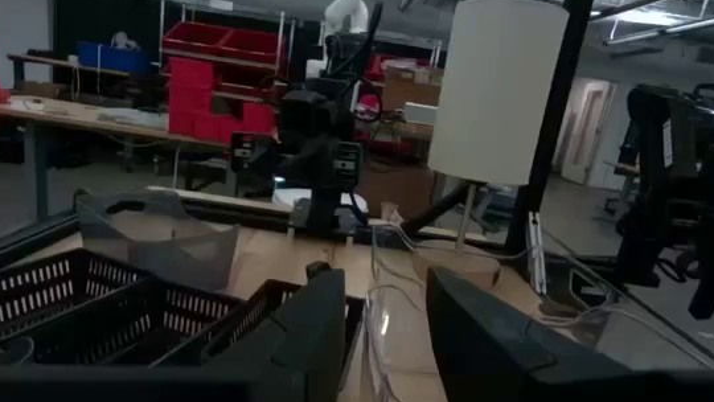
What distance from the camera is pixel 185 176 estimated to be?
3.249m

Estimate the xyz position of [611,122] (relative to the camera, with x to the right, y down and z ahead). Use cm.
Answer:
(284.3, -87.7, 481.3)

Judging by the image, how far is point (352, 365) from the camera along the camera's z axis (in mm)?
423

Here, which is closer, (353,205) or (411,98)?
(353,205)

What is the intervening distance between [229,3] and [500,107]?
452.4 centimetres

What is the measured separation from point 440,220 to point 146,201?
541mm

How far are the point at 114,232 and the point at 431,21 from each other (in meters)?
4.654

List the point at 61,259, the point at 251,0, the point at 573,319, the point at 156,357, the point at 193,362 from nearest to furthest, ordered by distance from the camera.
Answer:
the point at 193,362 → the point at 156,357 → the point at 61,259 → the point at 573,319 → the point at 251,0

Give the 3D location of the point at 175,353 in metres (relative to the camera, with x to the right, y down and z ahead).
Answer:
(-0.140, 0.118, 0.322)

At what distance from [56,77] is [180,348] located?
161.44 inches

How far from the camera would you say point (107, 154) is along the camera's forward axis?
12.148ft

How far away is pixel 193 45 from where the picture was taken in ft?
11.723

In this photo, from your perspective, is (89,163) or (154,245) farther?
(89,163)

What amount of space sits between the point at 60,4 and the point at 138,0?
0.753 meters

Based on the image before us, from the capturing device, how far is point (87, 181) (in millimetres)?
3330

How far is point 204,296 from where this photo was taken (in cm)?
41.8

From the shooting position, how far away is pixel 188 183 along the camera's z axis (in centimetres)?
324.0

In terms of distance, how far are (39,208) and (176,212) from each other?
242.8 cm

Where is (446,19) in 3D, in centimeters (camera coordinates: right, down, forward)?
(93.8, -191.7, 457.7)

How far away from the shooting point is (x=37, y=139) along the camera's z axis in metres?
2.463

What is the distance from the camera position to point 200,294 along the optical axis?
419mm

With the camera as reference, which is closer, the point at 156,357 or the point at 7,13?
the point at 156,357

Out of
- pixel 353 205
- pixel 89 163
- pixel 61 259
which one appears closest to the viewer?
pixel 61 259
